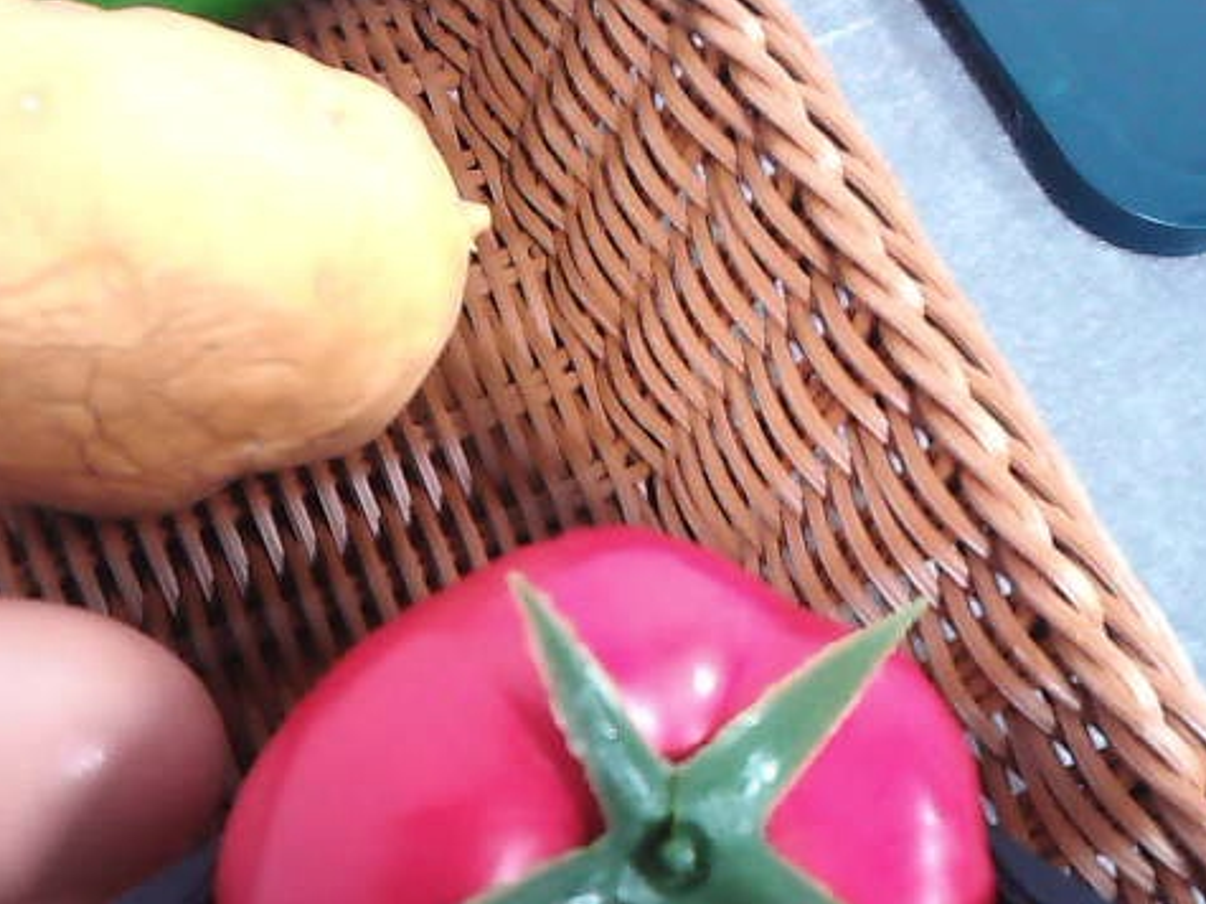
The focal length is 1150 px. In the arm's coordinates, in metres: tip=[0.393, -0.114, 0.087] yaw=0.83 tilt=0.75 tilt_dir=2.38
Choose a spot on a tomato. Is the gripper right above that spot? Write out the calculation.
Tomato: pixel (615, 890)
Where the gripper would land: (617, 859)
Offset right in the picture ≈ 0.000 m
Offset up in the picture ≈ -0.006 m
Picture right, in the arm's axes = (cos(yaw), sin(yaw)) = (cos(0.83), sin(0.83)) = (0.675, 0.738)
Picture up, in the arm's axes = (-sin(yaw), cos(yaw)) = (-0.738, 0.675)
Move = offset right × picture right + offset up × picture up = 0.000 × (0.675, 0.738) + (-0.006) × (-0.738, 0.675) = (0.004, -0.004) m
Target = tip + move = (0.393, -0.114) + (0.004, -0.004) = (0.397, -0.118) m
Length of the move = √(0.004² + (-0.004)²) = 0.006 m
Lined up (within 0.02 m)? 0.006 < 0.02, so yes
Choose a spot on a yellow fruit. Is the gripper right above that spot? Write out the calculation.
Yellow fruit: pixel (85, 239)
Where the gripper would land: (617, 859)
Offset right in the picture ≈ -0.061 m
Offset up in the picture ≈ 0.068 m
Picture right, in the arm's axes = (cos(yaw), sin(yaw)) = (cos(0.83), sin(0.83)) = (0.675, 0.738)
Picture up, in the arm's axes = (-sin(yaw), cos(yaw)) = (-0.738, 0.675)
Move = offset right × picture right + offset up × picture up = -0.061 × (0.675, 0.738) + 0.068 × (-0.738, 0.675) = (-0.091, 0.001) m
Target = tip + move = (0.393, -0.114) + (-0.091, 0.001) = (0.302, -0.113) m
Length of the move = √((-0.091)² + 0.001²) = 0.091 m
Lined up (within 0.02 m)? 0.091 ≥ 0.02, so no
